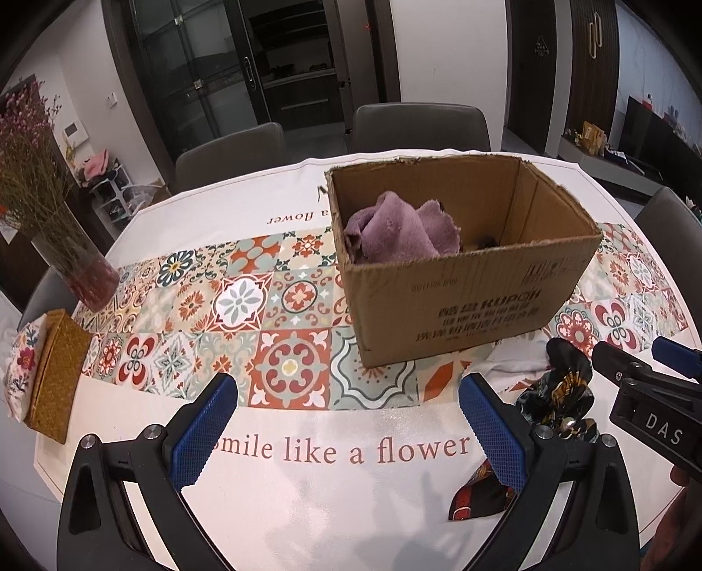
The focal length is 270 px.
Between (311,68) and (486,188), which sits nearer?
(486,188)

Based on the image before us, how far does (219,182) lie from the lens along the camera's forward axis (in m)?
0.66

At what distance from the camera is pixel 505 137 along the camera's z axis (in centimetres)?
240.8

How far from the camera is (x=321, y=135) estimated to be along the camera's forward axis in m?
2.71

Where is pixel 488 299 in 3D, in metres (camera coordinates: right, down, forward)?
(0.114, 0.000, 0.197)

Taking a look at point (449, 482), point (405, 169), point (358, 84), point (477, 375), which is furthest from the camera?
point (358, 84)

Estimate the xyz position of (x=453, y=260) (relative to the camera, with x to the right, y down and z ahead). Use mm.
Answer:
(65, -24, 158)

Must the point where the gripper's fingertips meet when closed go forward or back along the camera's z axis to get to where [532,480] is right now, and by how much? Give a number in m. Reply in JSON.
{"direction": "back", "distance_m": 0.086}

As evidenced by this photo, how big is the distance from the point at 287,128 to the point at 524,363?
366.2 cm

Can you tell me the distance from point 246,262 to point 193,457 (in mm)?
385

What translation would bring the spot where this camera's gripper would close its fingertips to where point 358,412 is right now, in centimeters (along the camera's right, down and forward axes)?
(1.1, 7.9, 12.4)

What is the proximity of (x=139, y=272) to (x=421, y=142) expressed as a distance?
0.76m

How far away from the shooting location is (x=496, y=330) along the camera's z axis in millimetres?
246

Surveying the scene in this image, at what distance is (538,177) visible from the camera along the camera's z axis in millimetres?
224

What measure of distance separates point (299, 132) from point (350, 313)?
3.52 meters

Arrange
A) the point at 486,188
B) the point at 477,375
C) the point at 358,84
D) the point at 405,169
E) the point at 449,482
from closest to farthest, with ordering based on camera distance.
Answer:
1. the point at 477,375
2. the point at 449,482
3. the point at 405,169
4. the point at 486,188
5. the point at 358,84

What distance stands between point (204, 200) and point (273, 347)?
1.701 feet

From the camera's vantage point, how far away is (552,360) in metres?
0.23

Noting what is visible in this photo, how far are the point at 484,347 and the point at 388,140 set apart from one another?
58.3cm

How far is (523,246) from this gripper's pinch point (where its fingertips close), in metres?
0.14

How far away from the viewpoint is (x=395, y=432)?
0.778ft

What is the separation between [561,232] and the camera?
21.3 cm

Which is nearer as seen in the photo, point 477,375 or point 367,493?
point 477,375

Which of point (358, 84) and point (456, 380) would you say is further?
point (358, 84)

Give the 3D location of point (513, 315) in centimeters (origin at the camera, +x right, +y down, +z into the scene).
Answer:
(16.1, 1.6, 22.6)

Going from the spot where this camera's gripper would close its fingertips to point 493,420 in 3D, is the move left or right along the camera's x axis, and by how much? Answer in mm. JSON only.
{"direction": "right", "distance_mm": 50}

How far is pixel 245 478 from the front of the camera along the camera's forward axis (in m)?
0.22
